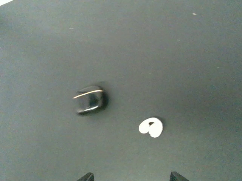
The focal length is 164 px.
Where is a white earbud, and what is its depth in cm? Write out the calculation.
Pixel: (151, 127)
Edge pixels: (141, 122), (162, 130)
Span in pixels = √((162 - 141)² + (130 - 122)²) = 22 px
Physical span ≈ 2.9 cm
Depth = focal length · physical span / span in pixels = 164 · 2.9 / 22 = 21.6 cm
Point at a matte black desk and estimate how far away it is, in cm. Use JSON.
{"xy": [215, 56], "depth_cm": 20.9}
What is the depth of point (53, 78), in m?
0.32
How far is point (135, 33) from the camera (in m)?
0.28
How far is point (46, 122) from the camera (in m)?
0.29
